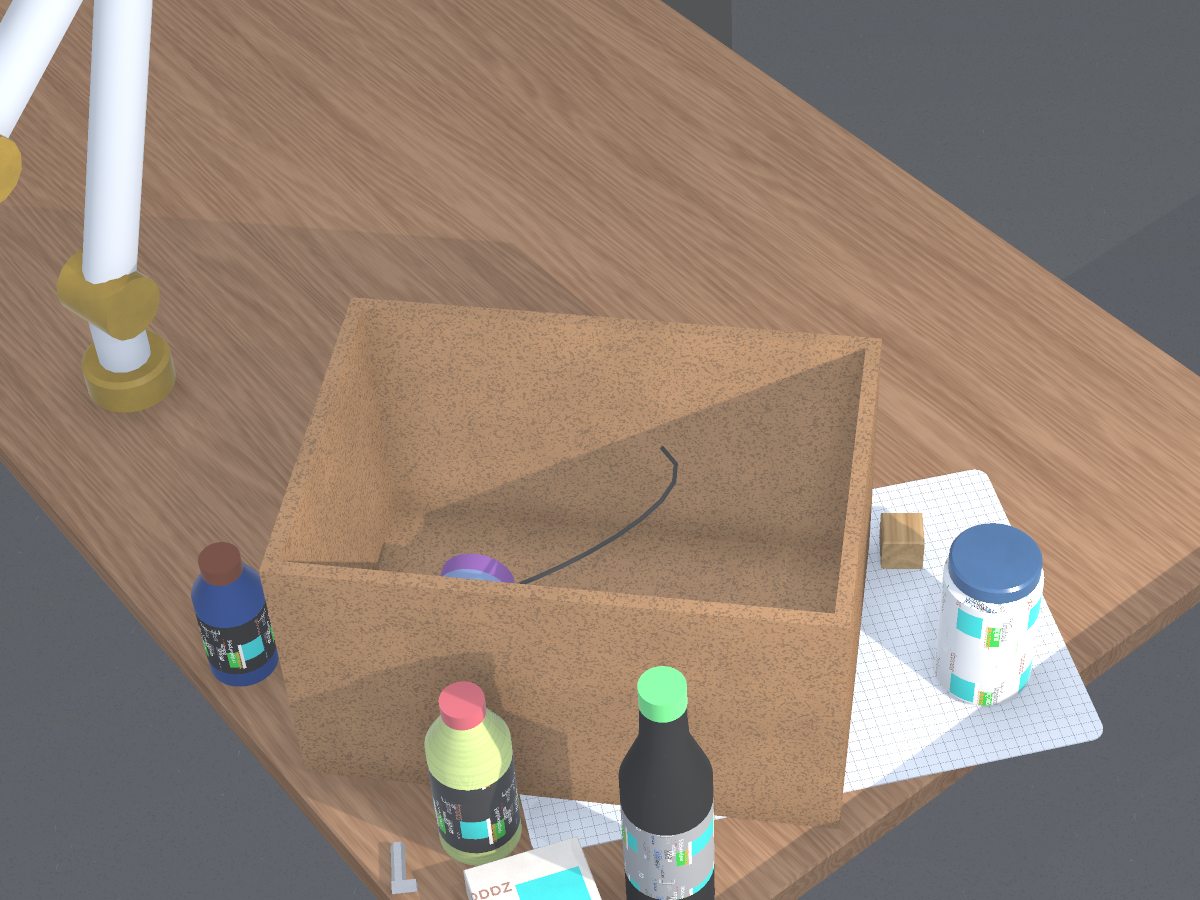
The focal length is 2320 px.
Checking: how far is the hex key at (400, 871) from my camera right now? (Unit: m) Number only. 1.58
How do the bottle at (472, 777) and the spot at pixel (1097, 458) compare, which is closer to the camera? bottle at (472, 777)
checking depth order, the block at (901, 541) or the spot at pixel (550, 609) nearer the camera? spot at pixel (550, 609)
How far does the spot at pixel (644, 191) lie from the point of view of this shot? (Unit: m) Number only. 2.07
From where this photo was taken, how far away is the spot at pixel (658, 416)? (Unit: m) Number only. 1.69
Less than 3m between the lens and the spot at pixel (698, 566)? Yes
